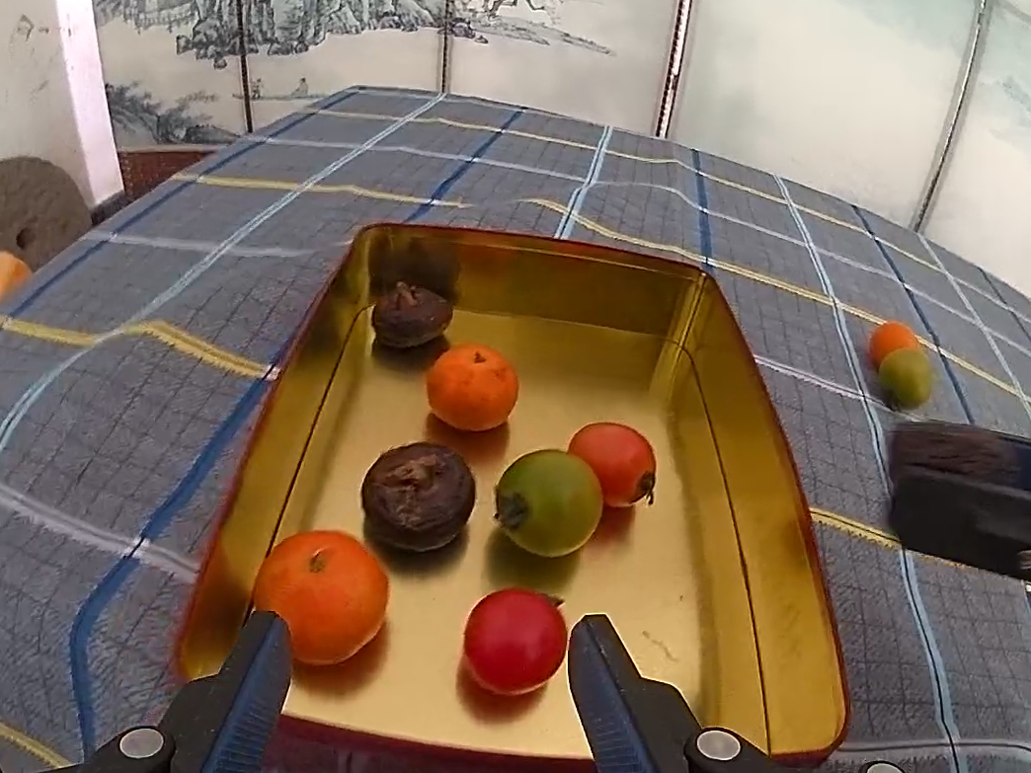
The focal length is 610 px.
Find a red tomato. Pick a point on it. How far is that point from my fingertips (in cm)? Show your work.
Where the fingertips would meet: pixel (425, 621), depth ≈ 13.1 cm
Red tomato: pixel (514, 642), depth ≈ 16.3 cm
Forward = object depth - fingertip depth = 16.3 - 13.1 = 3.2 cm
Right of the fingertips ≈ 2.5 cm
Down from the fingertips ≈ 1.5 cm
Straight-line distance = √(forward² + right² + down²) = √(3.2² + 2.5² + 1.5²) = 4.3 cm
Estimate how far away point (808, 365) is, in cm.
30.2
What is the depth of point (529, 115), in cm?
60.2
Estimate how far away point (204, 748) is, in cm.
7.4
